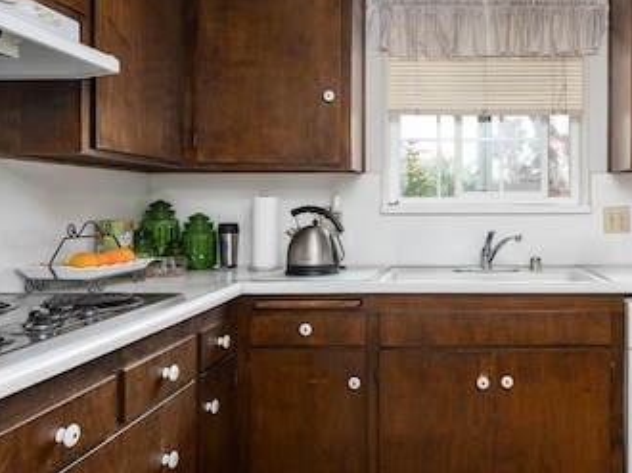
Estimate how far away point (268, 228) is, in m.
2.711
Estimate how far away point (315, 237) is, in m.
2.512
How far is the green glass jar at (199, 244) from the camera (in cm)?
280.5
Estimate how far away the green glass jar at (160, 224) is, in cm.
277.3
